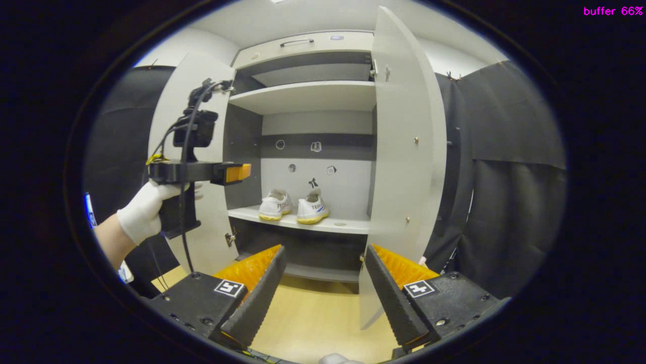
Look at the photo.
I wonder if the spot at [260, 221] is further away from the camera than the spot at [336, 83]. yes
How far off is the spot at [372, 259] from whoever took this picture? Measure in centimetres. 12.6 cm
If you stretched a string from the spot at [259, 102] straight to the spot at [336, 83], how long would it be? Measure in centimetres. 25.4 cm
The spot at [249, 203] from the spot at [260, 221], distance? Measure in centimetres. 17.8 cm
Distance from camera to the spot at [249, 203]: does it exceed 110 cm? no
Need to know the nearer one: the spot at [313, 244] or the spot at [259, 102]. the spot at [259, 102]
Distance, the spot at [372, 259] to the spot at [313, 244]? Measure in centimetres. 49.6 cm
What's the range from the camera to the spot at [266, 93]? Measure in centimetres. 34.9 cm
